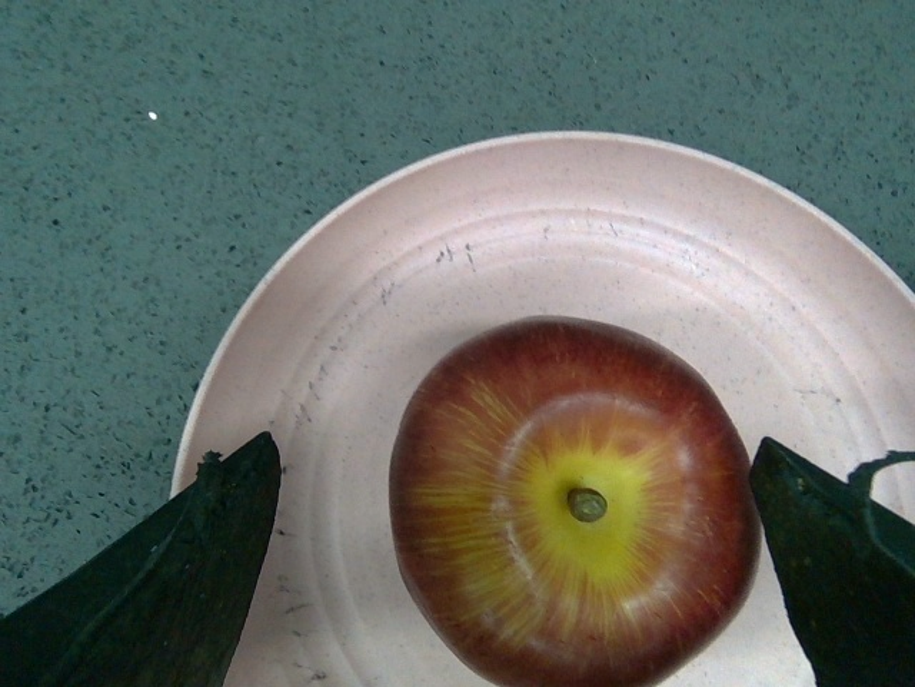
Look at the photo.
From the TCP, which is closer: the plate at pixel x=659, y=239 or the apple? apple
